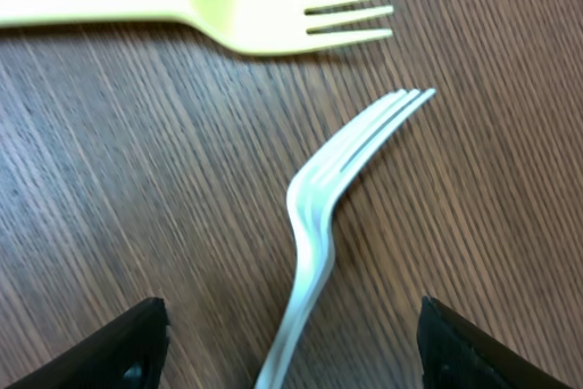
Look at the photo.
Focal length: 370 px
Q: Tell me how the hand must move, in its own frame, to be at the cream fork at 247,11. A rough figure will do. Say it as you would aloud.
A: Left by fourteen millimetres, up by seventy millimetres, forward by fifty-two millimetres.
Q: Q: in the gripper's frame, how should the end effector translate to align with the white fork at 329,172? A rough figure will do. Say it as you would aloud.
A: Right by eleven millimetres, up by twenty-six millimetres.
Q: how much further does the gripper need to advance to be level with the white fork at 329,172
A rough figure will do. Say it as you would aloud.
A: Thirty-four millimetres.
